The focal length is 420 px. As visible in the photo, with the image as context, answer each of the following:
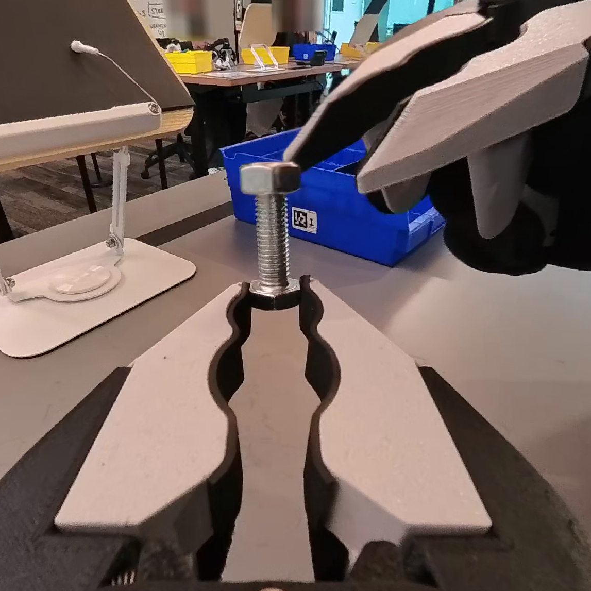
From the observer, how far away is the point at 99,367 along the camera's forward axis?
0.353 meters

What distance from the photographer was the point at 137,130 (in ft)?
1.353

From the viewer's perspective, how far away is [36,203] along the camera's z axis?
9.063 feet

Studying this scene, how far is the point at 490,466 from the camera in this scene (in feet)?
0.235

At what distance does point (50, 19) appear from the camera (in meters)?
0.404

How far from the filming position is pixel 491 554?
0.058 metres

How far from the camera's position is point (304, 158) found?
0.134 metres

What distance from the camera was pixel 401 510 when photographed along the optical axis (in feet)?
0.207

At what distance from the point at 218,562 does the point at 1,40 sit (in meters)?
0.448

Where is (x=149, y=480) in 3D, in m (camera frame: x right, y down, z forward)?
(-0.025, 0.031, 0.066)

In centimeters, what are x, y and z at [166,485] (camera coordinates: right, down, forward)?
(-2.2, 3.1, 6.5)

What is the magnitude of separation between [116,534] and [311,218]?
20.53 inches

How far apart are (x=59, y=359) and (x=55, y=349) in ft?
0.059

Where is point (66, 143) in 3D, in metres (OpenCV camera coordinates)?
(-0.201, -0.130, 0.361)

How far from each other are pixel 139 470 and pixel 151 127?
424 millimetres

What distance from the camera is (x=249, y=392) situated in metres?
0.332
